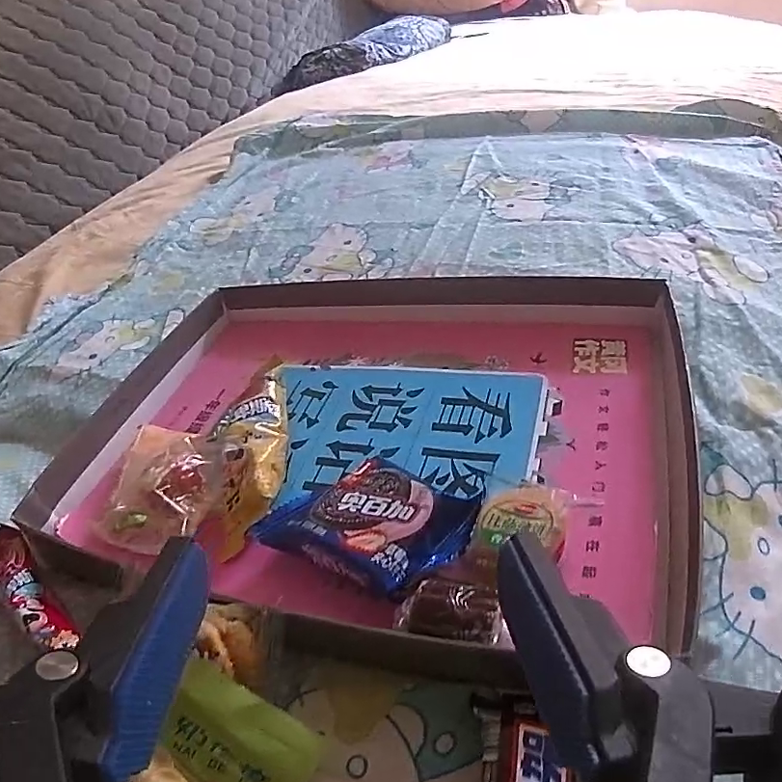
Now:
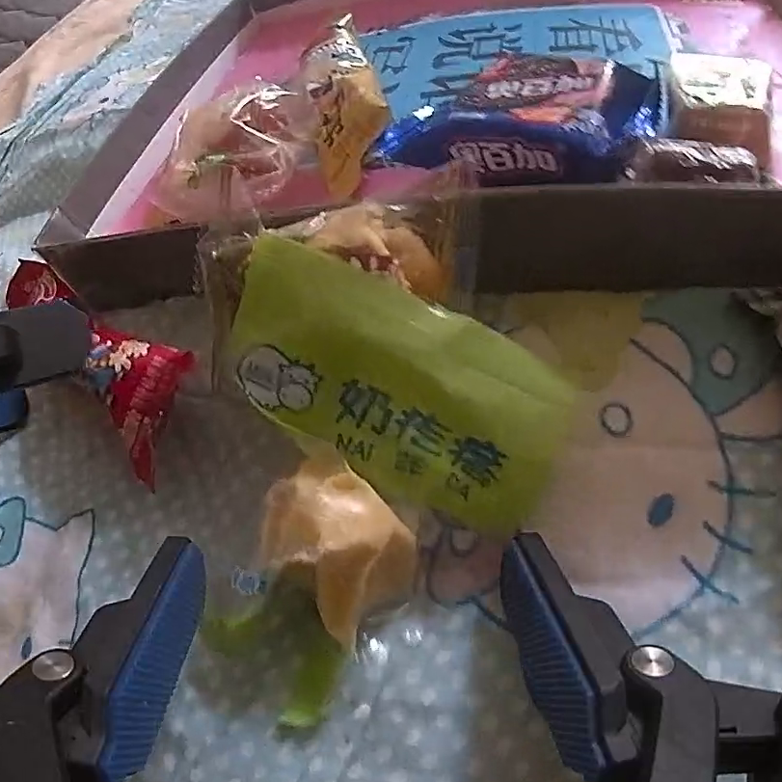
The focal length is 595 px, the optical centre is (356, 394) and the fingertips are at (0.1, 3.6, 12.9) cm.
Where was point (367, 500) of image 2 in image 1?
out of view
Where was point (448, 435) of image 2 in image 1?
[237, 760]
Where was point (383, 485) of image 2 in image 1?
[198, 773]
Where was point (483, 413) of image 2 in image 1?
[259, 754]
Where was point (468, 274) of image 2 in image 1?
[275, 659]
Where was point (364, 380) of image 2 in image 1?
[191, 718]
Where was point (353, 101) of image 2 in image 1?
[249, 481]
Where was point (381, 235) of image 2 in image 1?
[220, 628]
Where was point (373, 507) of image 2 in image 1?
out of view
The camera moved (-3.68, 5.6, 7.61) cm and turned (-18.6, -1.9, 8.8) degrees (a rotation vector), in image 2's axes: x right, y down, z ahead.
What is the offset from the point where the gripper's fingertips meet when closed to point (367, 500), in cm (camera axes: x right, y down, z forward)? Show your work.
Match in image 1: out of view, so can't triangulate
Depth by eye ~ 11.1 cm
Right of the camera = (x - centre x) * depth / focal length = (367 - 356) * 11.1 / 595 = 0.2 cm
Down from the camera = (y - centre y) * depth / focal length = (500 - 394) * 11.1 / 595 = 2.0 cm
From the fingertips = (right, down, depth) - fingertips = (0.2, 2.0, 11.1) - (0.1, 3.6, 12.9) = (0.1, -1.6, -1.8) cm
Between the fingers? no
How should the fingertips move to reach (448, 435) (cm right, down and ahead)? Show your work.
Match in image 1: (237, 760)
Lens distortion: too large to triangulate
Depth by eye ~ 11.6 cm
Right of the camera = (x - centre x) * depth / focal length = (448 - 356) * 11.6 / 595 = 1.8 cm
Down from the camera = (y - centre y) * depth / focal length = (435 - 394) * 11.6 / 595 = 0.8 cm
From the fingertips = (right, down, depth) - fingertips = (1.8, 0.8, 11.6) - (0.1, 3.6, 12.9) = (1.7, -2.8, -1.3) cm
Between the fingers? no
